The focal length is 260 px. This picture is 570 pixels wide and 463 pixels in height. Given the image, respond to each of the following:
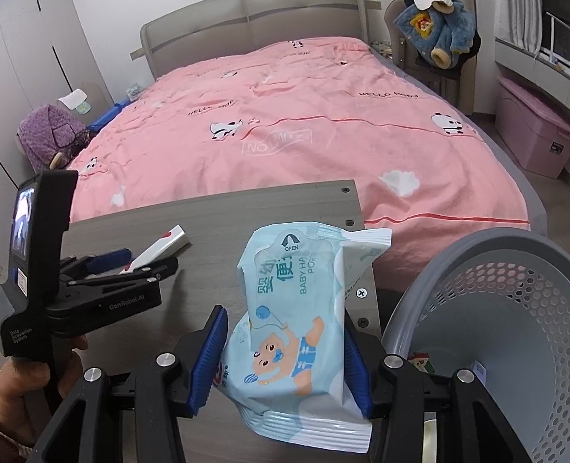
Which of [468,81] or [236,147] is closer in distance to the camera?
[236,147]

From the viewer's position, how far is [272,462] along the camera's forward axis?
0.378 feet

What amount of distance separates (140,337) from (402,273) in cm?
35.4

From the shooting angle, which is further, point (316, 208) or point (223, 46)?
point (223, 46)

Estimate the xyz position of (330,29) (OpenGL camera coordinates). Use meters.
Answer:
(0.368, 1.615, -1.543)

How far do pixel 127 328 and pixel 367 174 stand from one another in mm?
381

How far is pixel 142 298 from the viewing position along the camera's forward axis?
148 millimetres

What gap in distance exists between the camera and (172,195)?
0.428 metres

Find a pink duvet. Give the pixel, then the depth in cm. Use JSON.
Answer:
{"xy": [301, 135], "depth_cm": 44.8}

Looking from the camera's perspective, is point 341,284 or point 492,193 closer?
point 341,284

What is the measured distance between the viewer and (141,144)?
65.1cm

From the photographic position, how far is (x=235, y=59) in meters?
1.449

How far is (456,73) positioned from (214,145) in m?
1.351

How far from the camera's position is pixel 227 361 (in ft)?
0.308

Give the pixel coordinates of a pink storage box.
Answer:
(534, 135)

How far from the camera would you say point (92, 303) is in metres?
0.114

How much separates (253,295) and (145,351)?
0.156 m

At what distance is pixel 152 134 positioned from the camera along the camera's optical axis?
690mm

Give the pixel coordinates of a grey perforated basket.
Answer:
(530, 323)

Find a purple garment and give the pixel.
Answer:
[50, 135]

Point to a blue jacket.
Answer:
(434, 26)

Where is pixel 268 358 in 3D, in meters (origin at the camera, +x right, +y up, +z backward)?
(-0.006, -0.047, -0.087)
